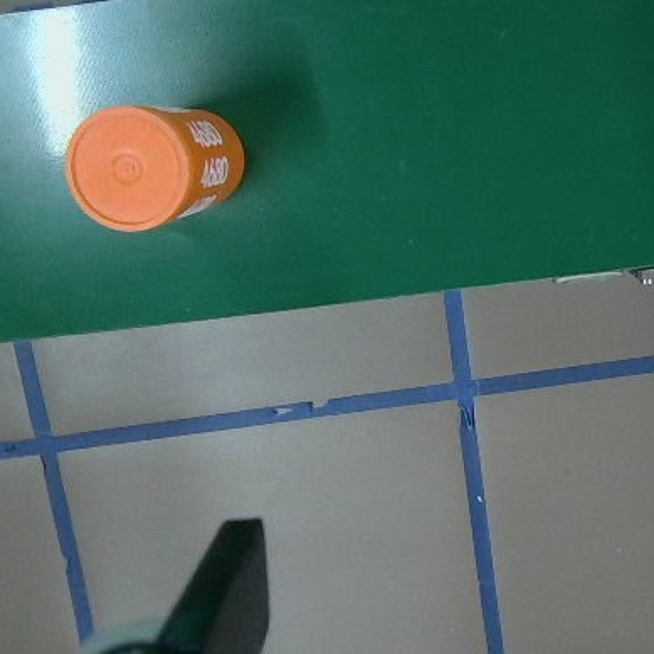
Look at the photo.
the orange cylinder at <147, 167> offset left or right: left 12.2 centimetres
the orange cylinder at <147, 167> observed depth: 29.2 centimetres
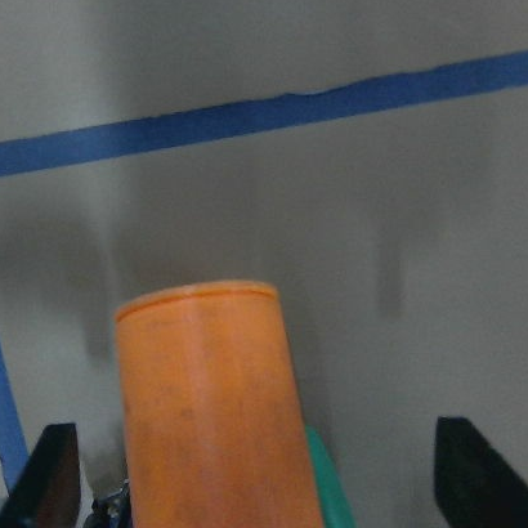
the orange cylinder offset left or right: left 1.0 centimetres
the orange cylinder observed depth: 13.4 centimetres
